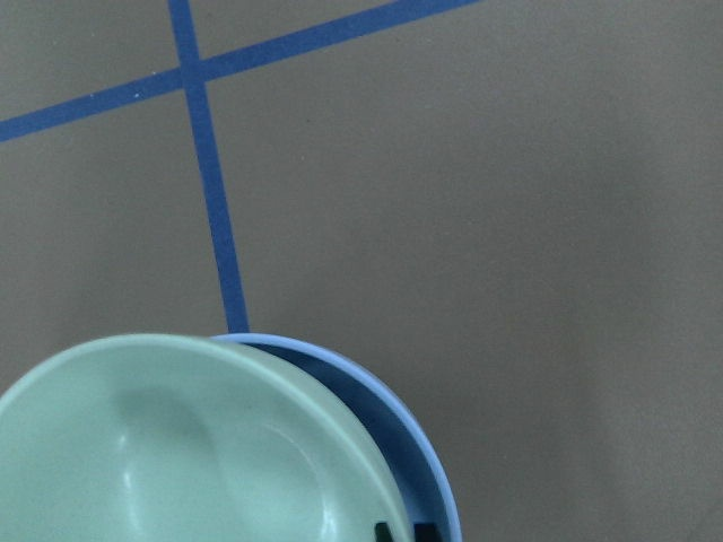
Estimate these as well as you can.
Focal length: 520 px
Give a pixel on the green bowl, and its distance along the optical axis in cm. It may not be in the frame, in which case answer "null".
170,452, 18.9 centimeters

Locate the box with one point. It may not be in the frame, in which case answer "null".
null

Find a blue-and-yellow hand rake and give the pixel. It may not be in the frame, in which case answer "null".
null

